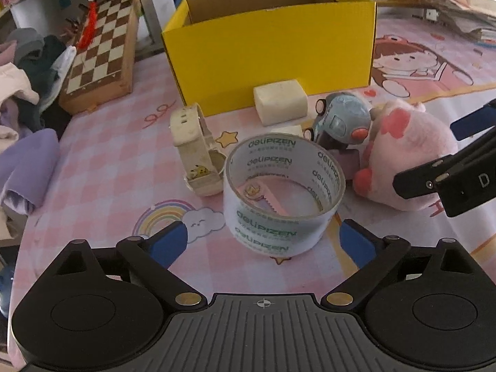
Using top-left origin pixel coordinates, which of the tape roll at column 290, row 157 or the small block at column 280, row 100 has the maximum vertical coordinate? The tape roll
The chessboard at column 100, row 75 lands on which side, left or right, if the image is flipped top-to-bottom? Left
